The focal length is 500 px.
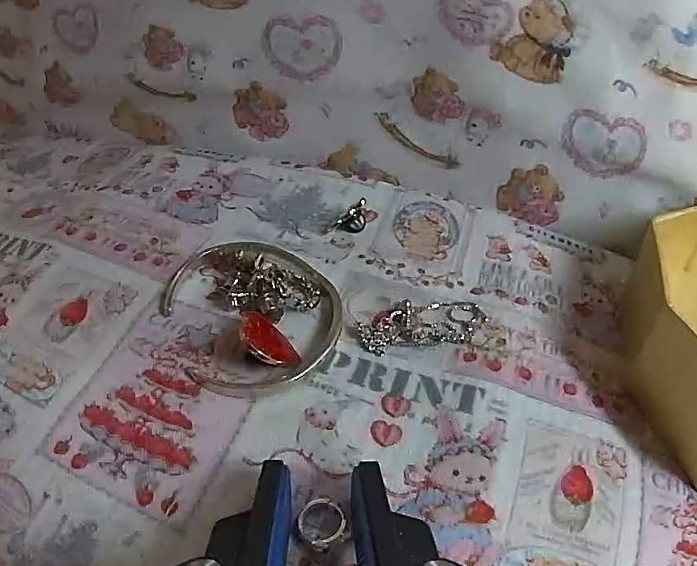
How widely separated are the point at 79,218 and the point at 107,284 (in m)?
0.052

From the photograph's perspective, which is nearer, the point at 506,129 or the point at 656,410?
the point at 656,410

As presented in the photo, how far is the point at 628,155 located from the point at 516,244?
6.5 cm

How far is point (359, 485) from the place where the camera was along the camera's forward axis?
108 millimetres

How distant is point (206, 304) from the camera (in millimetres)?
171

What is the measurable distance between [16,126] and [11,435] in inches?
10.17

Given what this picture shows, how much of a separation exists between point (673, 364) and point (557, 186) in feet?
0.328

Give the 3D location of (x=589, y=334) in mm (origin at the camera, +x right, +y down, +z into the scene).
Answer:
(92, 17, 172)

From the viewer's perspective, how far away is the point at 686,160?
17.1cm

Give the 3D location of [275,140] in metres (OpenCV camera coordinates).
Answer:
(-0.035, -0.072, 0.239)

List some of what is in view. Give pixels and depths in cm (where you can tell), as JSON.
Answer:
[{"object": "red heart pendant", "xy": [268, 338], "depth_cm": 15.3}, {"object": "small dark earring", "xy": [350, 219], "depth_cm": 20.7}, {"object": "silver bangle", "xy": [240, 389]}, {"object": "small silver ring", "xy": [320, 522]}, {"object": "silver chain", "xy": [418, 322]}]

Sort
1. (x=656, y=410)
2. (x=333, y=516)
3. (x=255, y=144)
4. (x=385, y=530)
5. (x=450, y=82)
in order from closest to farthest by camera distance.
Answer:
(x=385, y=530)
(x=333, y=516)
(x=656, y=410)
(x=450, y=82)
(x=255, y=144)

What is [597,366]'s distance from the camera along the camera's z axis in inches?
6.34

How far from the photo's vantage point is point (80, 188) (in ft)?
0.733

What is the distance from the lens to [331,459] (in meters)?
0.131

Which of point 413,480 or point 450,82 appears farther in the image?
point 450,82

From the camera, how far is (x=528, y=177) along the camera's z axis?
207 mm

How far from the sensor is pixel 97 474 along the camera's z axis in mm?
120
